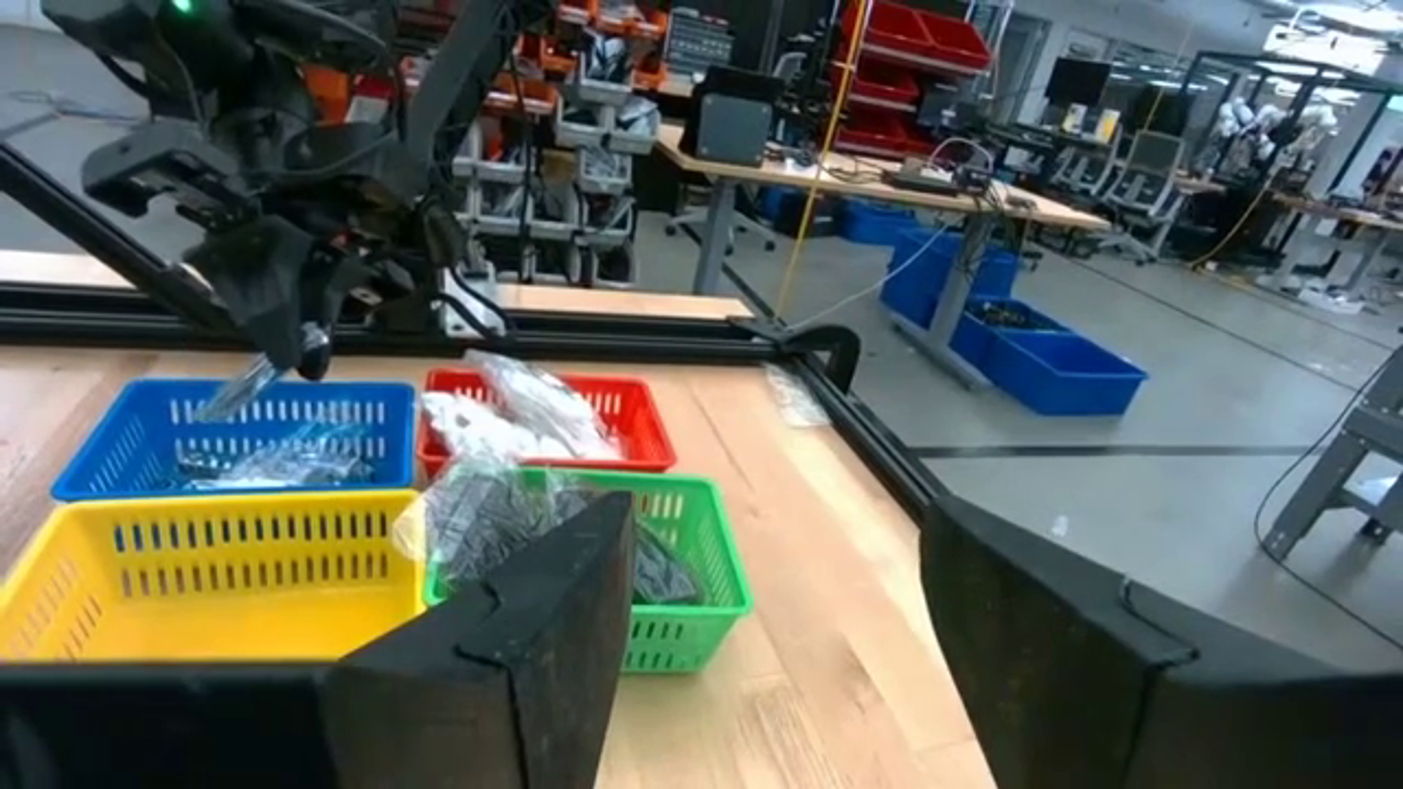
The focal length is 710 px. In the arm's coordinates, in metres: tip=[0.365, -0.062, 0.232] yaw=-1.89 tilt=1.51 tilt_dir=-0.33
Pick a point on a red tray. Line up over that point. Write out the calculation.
Red tray: at (621, 397)
Where the gripper would land: below the image
Error right in the image ≈ -0.048 m
Error up in the image ≈ 0.383 m
Image right, in the arm's axes = (cos(yaw), sin(yaw)) = (cos(-1.89), sin(-1.89)) = (-0.314, -0.949)
Image up, in the arm's axes = (-sin(yaw), cos(yaw)) = (0.949, -0.314)
Move = error right × image right + error up × image up = -0.048 × (-0.314, -0.949) + 0.383 × (0.949, -0.314) = (0.379, -0.075) m
New position = tip + move = (0.365, -0.062) + (0.379, -0.075) = (0.744, -0.137) m
Length of the move = √(0.379² + (-0.075)²) = 0.386 m
Lined up before moving (within 0.02 m)? 0.386 ≥ 0.02, so no
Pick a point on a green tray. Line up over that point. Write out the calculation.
Green tray: at (674, 632)
Where the gripper would land: below the image
Error right in the image ≈ 0.004 m
Error up in the image ≈ 0.171 m
Image right, in the arm's axes = (cos(yaw), sin(yaw)) = (cos(-1.89), sin(-1.89)) = (-0.314, -0.949)
Image up, in the arm's axes = (-sin(yaw), cos(yaw)) = (0.949, -0.314)
Move = error right × image right + error up × image up = 0.004 × (-0.314, -0.949) + 0.171 × (0.949, -0.314) = (0.161, -0.057) m
New position = tip + move = (0.365, -0.062) + (0.161, -0.057) = (0.526, -0.119) m
Length of the move = √(0.161² + (-0.057)²) = 0.171 m
Lined up before moving (within 0.02 m)? 0.171 ≥ 0.02, so no
